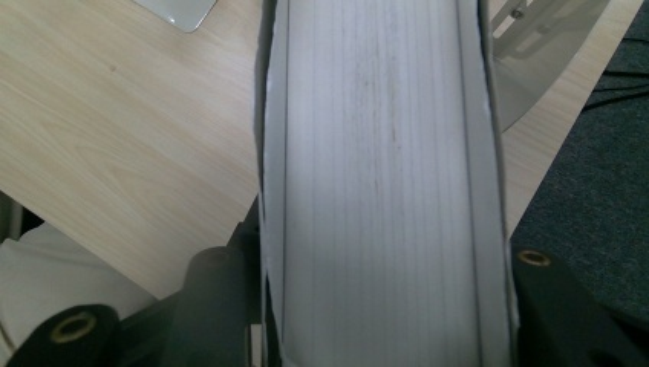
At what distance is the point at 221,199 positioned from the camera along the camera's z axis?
0.30m

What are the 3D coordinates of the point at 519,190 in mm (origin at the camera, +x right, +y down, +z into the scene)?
(175, 5, 294)

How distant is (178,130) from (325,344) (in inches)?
11.38

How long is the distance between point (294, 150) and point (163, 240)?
27.0cm

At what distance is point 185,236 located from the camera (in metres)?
0.30

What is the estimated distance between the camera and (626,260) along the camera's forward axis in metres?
0.92

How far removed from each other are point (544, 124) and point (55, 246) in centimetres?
52.5

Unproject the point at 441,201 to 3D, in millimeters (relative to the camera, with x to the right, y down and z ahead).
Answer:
(25, 3, 69)

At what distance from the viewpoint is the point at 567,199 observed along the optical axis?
94.2 centimetres

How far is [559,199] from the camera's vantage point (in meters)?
0.94

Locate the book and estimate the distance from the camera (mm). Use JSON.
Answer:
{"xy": [383, 176], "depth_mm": 70}

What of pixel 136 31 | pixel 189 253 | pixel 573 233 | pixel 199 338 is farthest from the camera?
pixel 573 233

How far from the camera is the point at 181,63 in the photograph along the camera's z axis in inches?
12.45

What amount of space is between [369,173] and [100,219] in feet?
1.03

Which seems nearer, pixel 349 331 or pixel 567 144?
pixel 349 331

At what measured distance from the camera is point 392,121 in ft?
0.24

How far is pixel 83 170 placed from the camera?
1.003ft
